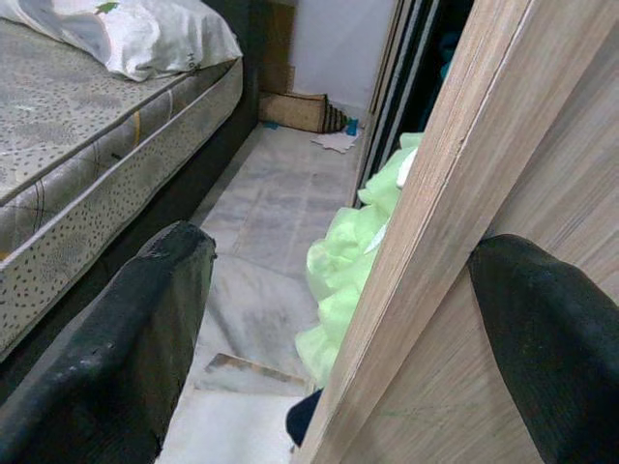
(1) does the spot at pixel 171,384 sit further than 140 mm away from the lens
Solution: nope
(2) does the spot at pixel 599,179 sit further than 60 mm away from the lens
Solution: yep
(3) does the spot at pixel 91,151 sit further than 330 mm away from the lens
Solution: yep
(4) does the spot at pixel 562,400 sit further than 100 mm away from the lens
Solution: nope
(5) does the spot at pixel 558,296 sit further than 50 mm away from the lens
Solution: yep
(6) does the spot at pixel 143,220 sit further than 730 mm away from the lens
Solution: yep
